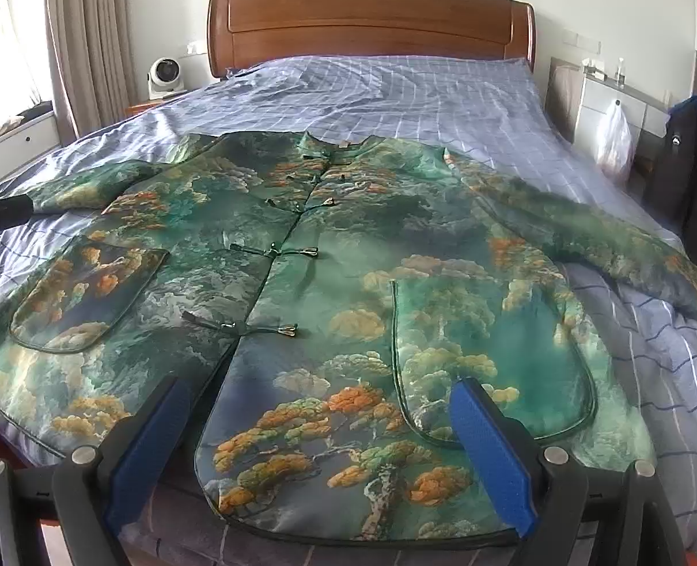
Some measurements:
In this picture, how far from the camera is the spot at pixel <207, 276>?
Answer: Looks like 28.1 centimeters.
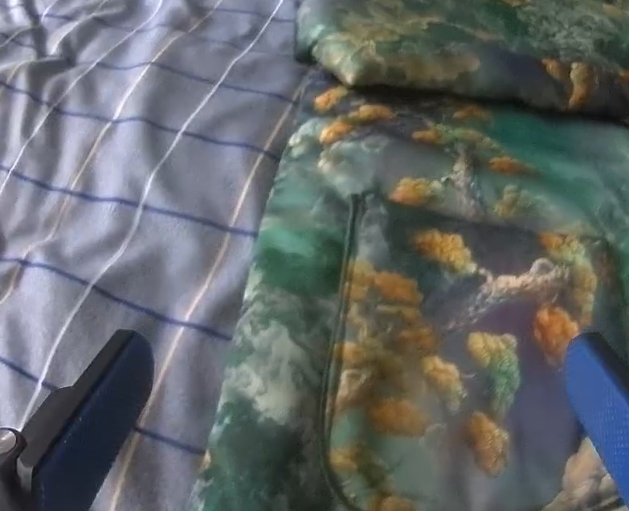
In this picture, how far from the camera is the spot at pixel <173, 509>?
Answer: Looks like 15.6 centimeters.
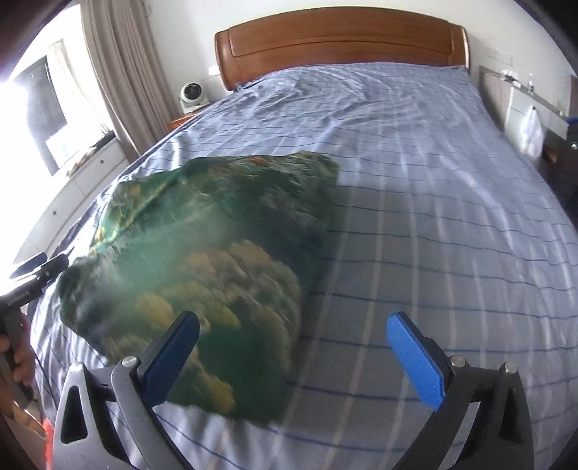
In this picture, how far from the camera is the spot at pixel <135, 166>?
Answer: Looks like 68.4 centimeters.
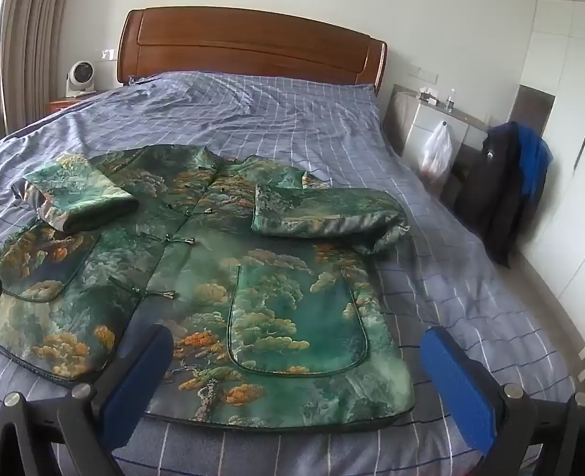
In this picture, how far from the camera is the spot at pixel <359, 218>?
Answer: Looks like 42.0 centimeters.
